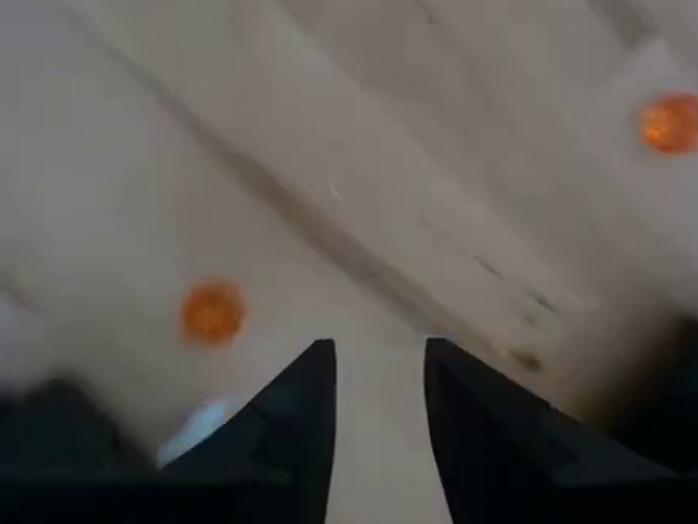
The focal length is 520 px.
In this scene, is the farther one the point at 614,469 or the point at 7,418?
the point at 7,418

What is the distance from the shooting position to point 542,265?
216 mm

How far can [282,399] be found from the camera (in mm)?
74

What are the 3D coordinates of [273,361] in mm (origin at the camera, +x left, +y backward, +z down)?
(30, -203, 39)

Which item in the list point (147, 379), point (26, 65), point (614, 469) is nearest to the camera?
point (614, 469)

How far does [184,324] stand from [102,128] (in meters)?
0.075

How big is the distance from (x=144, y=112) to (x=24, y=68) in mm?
40

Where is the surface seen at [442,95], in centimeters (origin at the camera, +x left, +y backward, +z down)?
(-3.4, -19.6, -6.2)

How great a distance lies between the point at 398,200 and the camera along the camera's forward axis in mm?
200

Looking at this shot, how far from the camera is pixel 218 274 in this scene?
0.634ft

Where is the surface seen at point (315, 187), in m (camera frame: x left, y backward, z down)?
(0.013, -0.194, -0.027)

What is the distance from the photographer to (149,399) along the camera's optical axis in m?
0.197

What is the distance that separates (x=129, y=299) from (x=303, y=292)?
0.210ft

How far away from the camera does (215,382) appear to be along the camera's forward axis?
0.200m

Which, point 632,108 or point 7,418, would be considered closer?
point 7,418

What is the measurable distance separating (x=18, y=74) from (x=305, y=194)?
0.104m

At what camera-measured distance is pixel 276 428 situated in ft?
0.216

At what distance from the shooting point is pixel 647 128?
213 mm

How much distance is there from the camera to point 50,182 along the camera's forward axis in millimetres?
178

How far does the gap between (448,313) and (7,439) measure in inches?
6.57

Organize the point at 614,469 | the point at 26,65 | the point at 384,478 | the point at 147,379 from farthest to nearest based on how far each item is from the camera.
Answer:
the point at 384,478
the point at 147,379
the point at 26,65
the point at 614,469

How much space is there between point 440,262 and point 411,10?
9.3 centimetres
